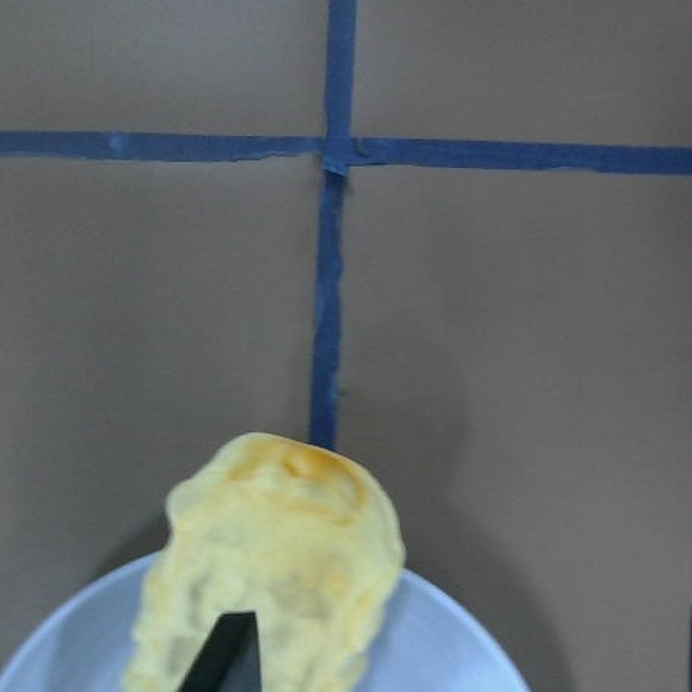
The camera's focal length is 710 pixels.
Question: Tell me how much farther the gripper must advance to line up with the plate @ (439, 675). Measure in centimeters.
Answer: 8.6 centimeters

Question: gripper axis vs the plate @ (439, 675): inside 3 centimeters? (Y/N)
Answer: N

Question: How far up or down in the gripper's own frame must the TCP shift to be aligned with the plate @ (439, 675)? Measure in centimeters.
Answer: down 5.9 centimeters

